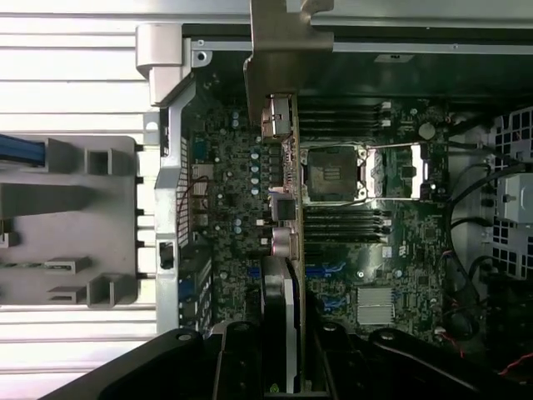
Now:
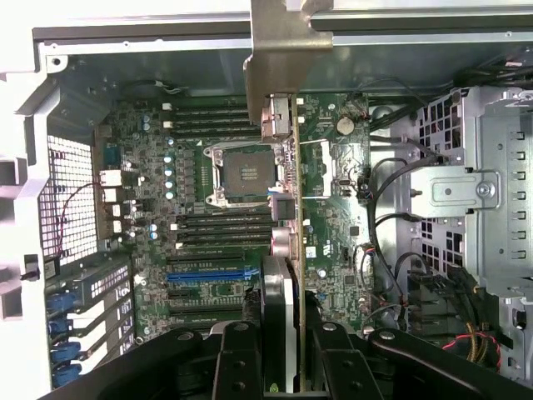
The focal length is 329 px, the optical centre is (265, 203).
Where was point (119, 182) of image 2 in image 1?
[211, 176]
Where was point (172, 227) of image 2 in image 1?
[259, 222]
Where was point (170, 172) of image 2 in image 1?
[257, 169]
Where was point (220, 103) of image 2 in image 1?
[307, 103]
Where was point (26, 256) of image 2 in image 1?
[160, 244]
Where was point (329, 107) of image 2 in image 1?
[411, 111]
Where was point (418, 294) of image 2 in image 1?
[503, 296]
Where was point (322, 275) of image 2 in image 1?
[398, 275]
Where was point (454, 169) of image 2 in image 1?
out of view
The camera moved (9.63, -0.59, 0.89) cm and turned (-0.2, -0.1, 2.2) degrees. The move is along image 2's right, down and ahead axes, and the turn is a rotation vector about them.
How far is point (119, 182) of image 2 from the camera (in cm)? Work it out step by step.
In image 1: (211, 176)
Lens distortion: small
With the camera's turn undone = (211, 176) rotated by (0.2, 0.1, -2.2) degrees = (211, 177)
Parallax in x = 211 - 119 = 92 px
Pixels from centre = 211 - 265 = -54 px
Depth = (focal length · move right - pixels from centre · move ahead) / parallax = (329 · 9.63 - (-54) · 0.89) / 92 = (3168.27 - (-48.06)) / 92 = 3216.33 / 92 = 35.0 cm
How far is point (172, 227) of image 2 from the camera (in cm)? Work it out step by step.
In image 1: (259, 222)
Lens distortion: small
With the camera's turn undone = (259, 222) rotated by (0.2, 0.1, -2.2) degrees = (260, 221)
Parallax in x = 260 - 172 = 88 px
Pixels from centre = 260 - 265 = -5 px
Depth = (focal length · move right - pixels from centre · move ahead) / parallax = (329 · 9.63 - (-5) · 0.89) / 88 = (3168.27 - (-4.45)) / 88 = 3172.72 / 88 = 36.1 cm
